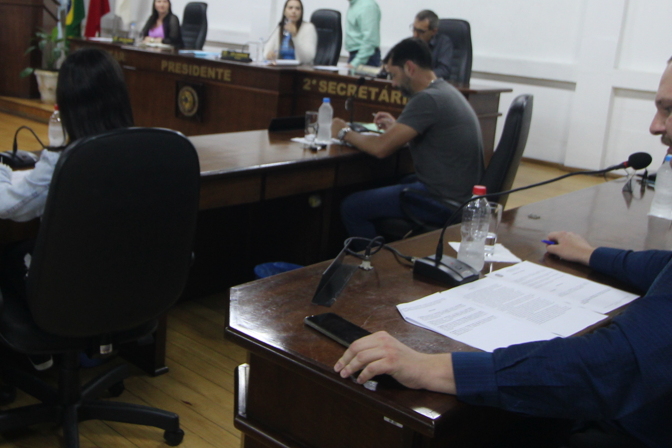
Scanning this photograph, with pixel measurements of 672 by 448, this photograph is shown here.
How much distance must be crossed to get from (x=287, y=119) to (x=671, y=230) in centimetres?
183

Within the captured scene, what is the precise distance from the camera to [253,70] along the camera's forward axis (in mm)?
6264

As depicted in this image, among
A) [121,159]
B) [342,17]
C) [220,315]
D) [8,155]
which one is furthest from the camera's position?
[342,17]

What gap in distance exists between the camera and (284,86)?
242 inches

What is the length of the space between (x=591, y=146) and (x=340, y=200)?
413cm

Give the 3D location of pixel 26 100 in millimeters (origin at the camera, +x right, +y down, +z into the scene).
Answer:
(-3721, -1482, 8895)

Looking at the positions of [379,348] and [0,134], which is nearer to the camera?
[379,348]

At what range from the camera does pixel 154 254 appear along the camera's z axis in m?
2.04

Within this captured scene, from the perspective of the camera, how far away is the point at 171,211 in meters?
2.03

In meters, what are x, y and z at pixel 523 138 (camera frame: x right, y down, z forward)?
(0.81, -0.38, 3.54)

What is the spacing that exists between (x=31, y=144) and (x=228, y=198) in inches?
158

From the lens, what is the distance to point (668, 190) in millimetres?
2804

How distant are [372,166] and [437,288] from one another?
6.71ft

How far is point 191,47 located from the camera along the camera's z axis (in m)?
8.14

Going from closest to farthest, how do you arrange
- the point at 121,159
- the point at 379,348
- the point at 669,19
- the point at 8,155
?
the point at 379,348
the point at 121,159
the point at 8,155
the point at 669,19

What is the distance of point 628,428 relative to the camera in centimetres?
142

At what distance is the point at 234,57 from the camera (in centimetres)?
667

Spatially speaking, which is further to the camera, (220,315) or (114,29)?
(114,29)

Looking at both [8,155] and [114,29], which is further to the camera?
[114,29]

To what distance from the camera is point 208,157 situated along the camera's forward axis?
9.95 feet

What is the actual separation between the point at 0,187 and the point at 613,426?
1552 millimetres

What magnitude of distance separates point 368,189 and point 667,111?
2.45 metres

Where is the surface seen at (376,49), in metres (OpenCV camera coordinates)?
(0.34, -1.57, 6.98)
